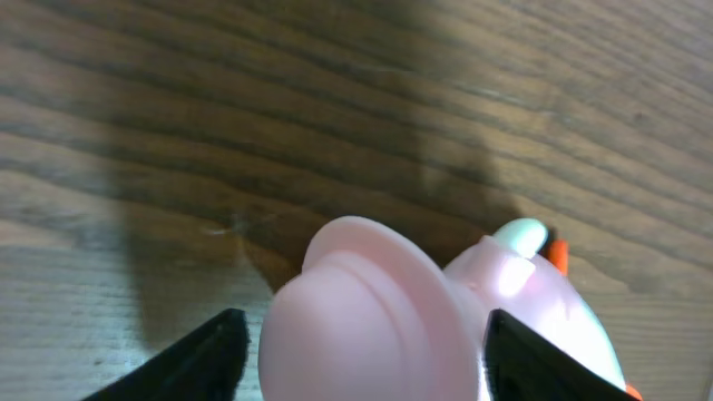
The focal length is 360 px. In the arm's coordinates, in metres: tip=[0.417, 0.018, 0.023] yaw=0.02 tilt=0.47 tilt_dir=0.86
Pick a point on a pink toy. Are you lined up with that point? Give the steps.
Pink toy: pixel (374, 323)
Spot straight below the gripper: (355, 329)
Gap right in the image ≈ -0.003 m
Gap up in the image ≈ 0.012 m
Image right, in the arm's axes = (cos(yaw), sin(yaw)) = (cos(0.02), sin(0.02)) = (1.000, 0.020)
Image up, in the arm's axes = (-sin(yaw), cos(yaw)) = (-0.020, 1.000)
Move = gap right · image right + gap up · image up = -0.003 · (1.000, 0.020) + 0.012 · (-0.020, 1.000) = (-0.003, 0.012) m
New position = tip + move = (0.417, 0.018) + (-0.003, 0.012) = (0.414, 0.030) m
Distance to move = √((-0.003)² + 0.012²) = 0.012 m
Lined up (within 0.02 m)? 0.012 < 0.02, so yes
